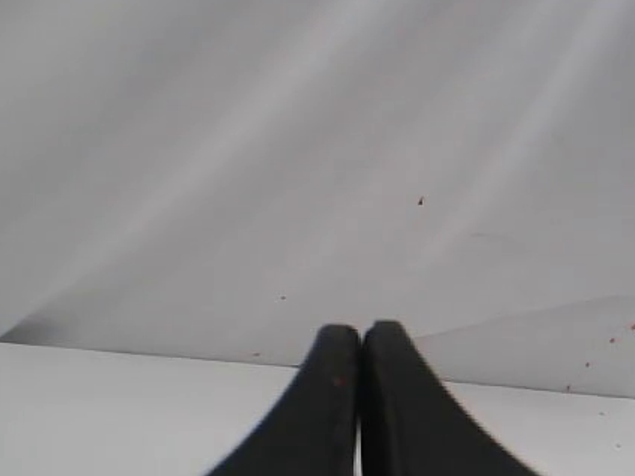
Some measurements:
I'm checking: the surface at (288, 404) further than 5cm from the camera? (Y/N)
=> Y
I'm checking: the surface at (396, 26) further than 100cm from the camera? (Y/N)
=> N
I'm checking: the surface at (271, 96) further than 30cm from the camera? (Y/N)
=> Y
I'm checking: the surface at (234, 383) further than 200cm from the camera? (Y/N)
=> N
